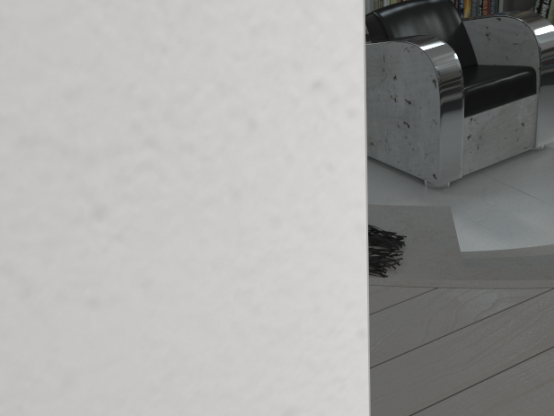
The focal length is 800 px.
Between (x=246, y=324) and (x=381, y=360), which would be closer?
(x=246, y=324)

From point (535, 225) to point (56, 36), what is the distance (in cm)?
322

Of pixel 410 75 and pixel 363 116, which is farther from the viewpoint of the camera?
pixel 410 75

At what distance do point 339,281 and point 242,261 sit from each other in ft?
0.16

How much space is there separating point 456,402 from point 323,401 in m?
1.00

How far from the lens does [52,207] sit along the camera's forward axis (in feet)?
0.85

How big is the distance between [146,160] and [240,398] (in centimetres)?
11

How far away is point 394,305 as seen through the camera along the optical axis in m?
1.55

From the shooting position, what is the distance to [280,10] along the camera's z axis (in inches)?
10.7

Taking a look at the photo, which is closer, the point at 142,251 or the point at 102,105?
the point at 102,105

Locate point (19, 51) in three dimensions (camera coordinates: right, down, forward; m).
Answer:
(-0.08, -0.05, 0.23)

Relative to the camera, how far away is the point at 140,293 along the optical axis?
0.29 meters

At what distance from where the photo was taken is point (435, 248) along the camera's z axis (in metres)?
2.09

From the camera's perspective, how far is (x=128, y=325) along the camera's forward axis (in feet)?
0.95

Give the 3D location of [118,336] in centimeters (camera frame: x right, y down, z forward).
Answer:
(-6, 5, 29)

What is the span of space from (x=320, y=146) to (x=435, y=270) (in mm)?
1733

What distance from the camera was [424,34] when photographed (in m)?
3.90

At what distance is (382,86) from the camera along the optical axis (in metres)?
3.67

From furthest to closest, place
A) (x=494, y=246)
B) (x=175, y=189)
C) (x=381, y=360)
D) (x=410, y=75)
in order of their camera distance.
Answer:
(x=410, y=75), (x=494, y=246), (x=381, y=360), (x=175, y=189)

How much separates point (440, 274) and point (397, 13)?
86.6 inches

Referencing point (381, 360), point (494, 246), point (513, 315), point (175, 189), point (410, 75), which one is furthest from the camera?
point (410, 75)

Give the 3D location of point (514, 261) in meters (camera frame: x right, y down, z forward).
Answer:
(0.70, 0.15, 2.34)

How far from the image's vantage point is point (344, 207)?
12.6 inches
